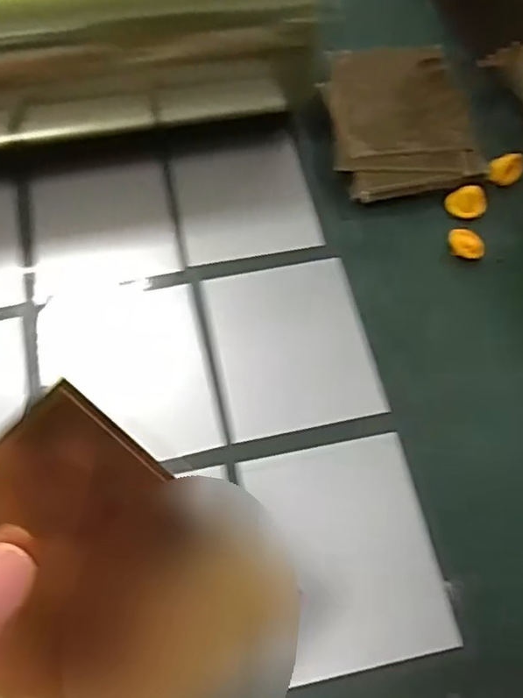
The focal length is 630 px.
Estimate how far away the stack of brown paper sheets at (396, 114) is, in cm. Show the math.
Edges: (333, 166), (488, 166)
True span ≈ 10.3 cm
Span in pixels = 488 - 333 = 155 px
Distance from the camera = focal length × true span / span in pixels = 630 × 10.3 / 155 = 41.9 cm
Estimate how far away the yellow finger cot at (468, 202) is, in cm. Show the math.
Edges: (443, 202), (487, 202)
True span ≈ 2.6 cm
Span in pixels = 487 - 443 = 44 px
Distance from the camera = focal length × true span / span in pixels = 630 × 2.6 / 44 = 37.2 cm
